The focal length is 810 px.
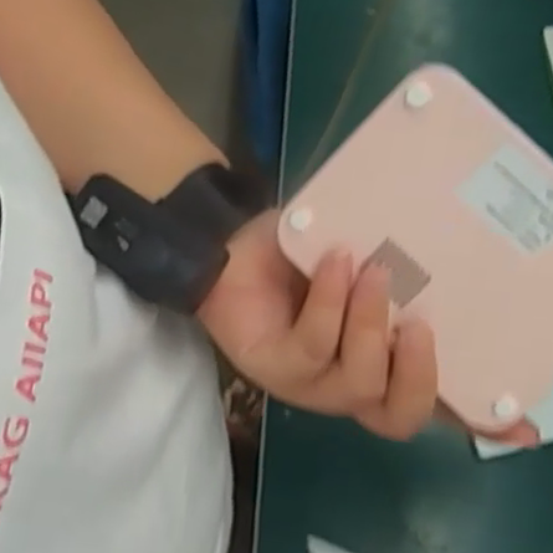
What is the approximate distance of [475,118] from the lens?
0.301m

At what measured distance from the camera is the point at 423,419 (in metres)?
0.337

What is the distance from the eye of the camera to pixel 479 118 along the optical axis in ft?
0.986

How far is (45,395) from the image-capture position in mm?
220

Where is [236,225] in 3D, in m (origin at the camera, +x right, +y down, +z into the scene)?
(-0.018, -0.024, 0.364)

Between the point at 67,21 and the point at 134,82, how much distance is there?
0.042m

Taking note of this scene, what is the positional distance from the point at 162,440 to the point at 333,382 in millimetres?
73

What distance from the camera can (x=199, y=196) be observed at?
1.206 ft

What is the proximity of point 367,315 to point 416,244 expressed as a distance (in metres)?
0.035

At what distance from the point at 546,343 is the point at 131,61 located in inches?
8.98

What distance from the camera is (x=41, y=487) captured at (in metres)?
0.227

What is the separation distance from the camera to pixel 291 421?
1.977 feet

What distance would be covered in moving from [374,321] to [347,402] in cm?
4.0

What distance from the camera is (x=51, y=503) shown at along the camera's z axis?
234 millimetres

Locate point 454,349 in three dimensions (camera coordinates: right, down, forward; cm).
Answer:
(7.2, 2.9, 33.4)

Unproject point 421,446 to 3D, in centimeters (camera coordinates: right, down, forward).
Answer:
(10.3, 11.9, 59.0)

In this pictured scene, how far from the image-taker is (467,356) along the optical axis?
333mm
